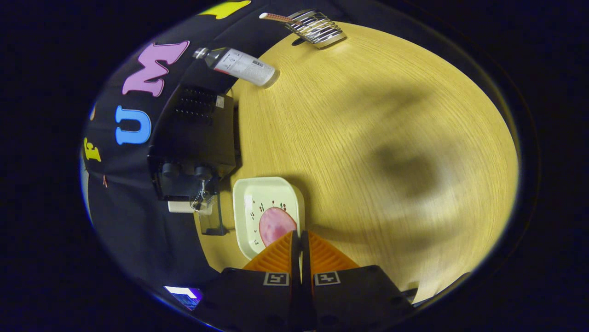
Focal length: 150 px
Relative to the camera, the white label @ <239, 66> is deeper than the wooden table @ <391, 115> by 6 centimetres.
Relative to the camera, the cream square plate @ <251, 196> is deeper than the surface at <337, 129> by 7 centimetres.
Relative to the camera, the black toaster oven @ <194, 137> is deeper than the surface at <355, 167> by 7 centimetres.
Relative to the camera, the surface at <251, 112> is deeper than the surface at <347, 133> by 13 centimetres.
